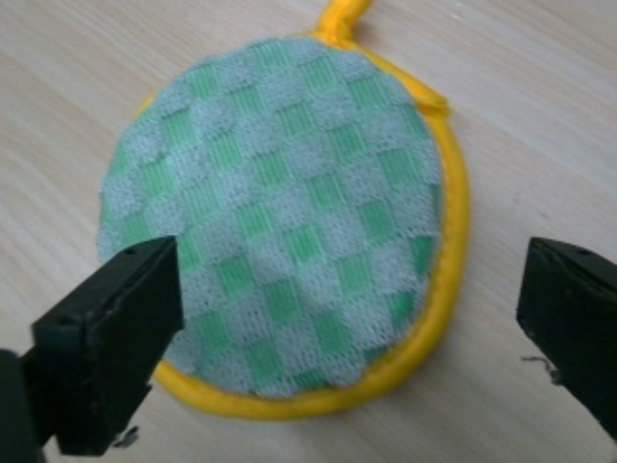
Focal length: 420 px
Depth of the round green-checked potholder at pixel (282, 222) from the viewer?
Roughly 0.117 metres.
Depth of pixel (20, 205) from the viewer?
Roughly 0.165 metres.
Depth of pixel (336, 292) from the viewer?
Roughly 0.113 metres.
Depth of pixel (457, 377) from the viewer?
Roughly 0.131 metres.
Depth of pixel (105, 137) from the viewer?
Roughly 0.165 metres.
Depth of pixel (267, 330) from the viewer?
Roughly 0.114 metres.
